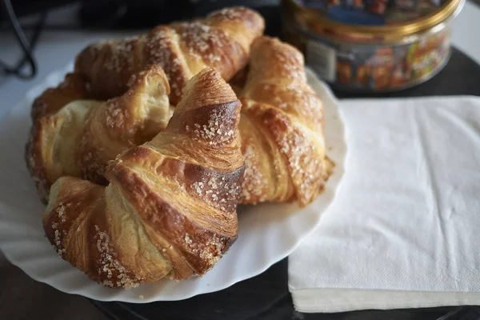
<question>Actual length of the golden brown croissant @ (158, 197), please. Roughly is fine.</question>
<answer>Roughly 14 cm.</answer>
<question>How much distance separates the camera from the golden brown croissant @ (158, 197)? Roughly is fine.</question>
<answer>Roughly 46 cm.</answer>
